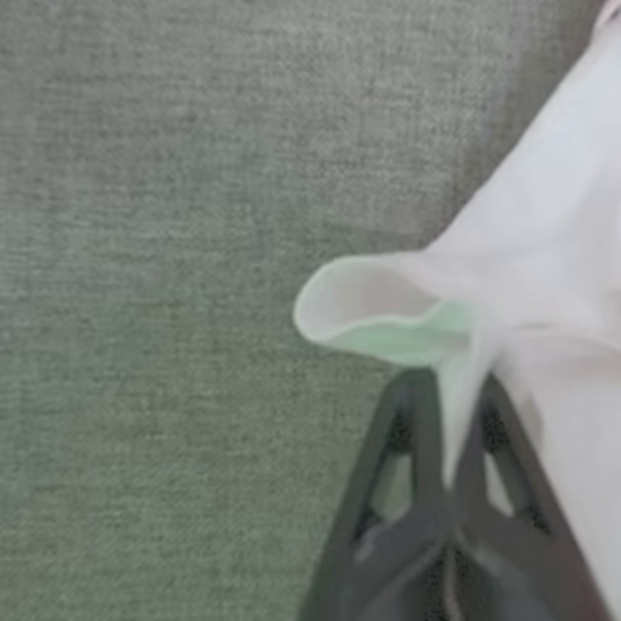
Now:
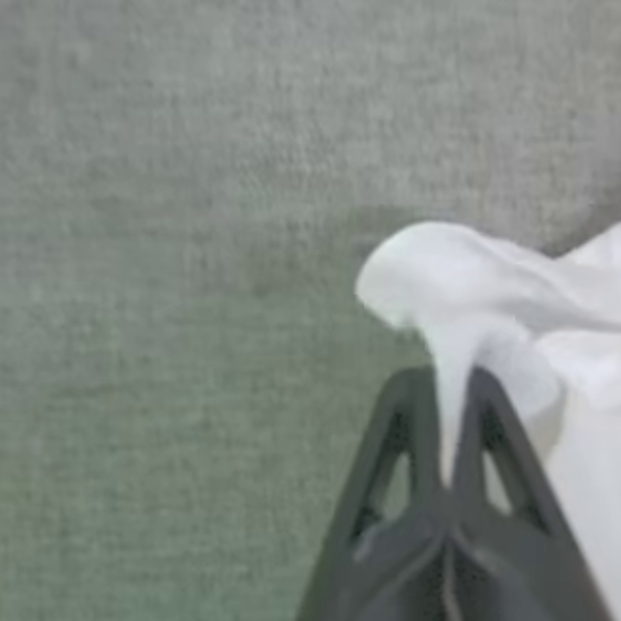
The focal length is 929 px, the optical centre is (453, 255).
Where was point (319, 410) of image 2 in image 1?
[302, 114]
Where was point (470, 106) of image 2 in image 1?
out of view
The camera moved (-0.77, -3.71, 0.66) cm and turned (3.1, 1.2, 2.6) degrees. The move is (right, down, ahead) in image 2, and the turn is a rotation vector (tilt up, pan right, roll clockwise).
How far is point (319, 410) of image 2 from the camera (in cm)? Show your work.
In image 1: (302, 114)
Lens distortion: small
Without the rotation = (302, 114) rotated by (-3.1, -1.2, -2.6) degrees = (278, 172)
Disparity in y = 172 - 410 = -238 px
Pixels from centre = 172 - 255 = -83 px
Depth = (focal length * move down - pixels from centre * move ahead) / disparity = (929 * (-3.71) - (-83) * 0.66) / (-238) = (-3446.59 - (-54.78)) / (-238) = -3391.81 / (-238) = 14.3 cm
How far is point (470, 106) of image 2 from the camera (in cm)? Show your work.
In image 1: out of view, so can't triangulate
Estimated depth ~ 15.2 cm
